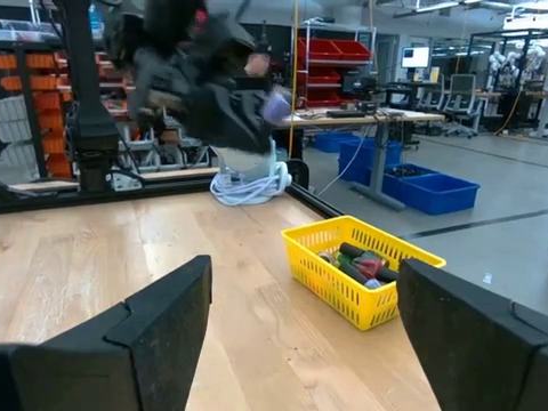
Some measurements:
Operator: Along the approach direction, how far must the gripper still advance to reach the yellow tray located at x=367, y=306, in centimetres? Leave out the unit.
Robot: 19.3
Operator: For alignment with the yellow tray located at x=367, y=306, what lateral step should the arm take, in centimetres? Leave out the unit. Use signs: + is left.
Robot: -8.3
